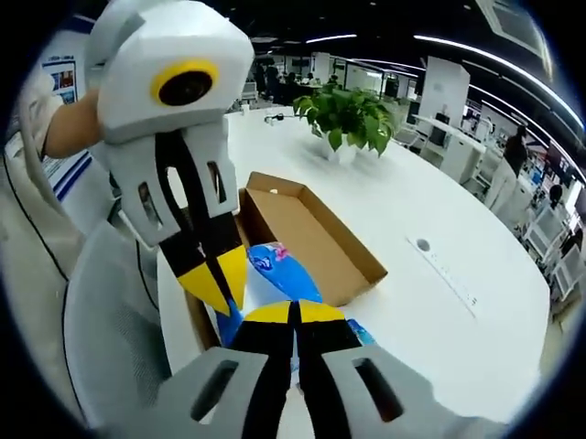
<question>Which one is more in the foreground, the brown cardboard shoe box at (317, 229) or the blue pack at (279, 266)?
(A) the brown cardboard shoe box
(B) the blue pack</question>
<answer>B</answer>
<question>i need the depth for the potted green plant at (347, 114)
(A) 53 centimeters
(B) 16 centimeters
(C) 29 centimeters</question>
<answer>A</answer>
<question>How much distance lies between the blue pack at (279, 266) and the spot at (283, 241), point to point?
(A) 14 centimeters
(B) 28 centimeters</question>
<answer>A</answer>
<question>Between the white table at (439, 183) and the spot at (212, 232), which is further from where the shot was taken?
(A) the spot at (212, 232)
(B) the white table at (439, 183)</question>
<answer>B</answer>
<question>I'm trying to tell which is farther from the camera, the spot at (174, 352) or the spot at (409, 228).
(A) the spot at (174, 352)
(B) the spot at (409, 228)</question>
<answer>B</answer>
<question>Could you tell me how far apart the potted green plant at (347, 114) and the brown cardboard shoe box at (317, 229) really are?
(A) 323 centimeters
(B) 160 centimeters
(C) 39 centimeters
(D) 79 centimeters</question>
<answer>C</answer>
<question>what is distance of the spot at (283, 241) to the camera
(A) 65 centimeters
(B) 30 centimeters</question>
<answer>B</answer>
